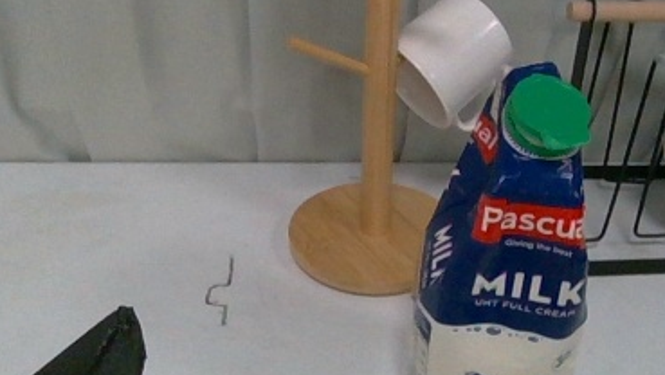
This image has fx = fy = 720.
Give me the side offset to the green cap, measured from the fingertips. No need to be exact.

Should be 6 cm to the right.

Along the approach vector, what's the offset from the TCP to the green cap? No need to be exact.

16 cm in the pointing direction.

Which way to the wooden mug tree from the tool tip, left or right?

Left, judging by the image.

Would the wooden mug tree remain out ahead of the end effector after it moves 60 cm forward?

no

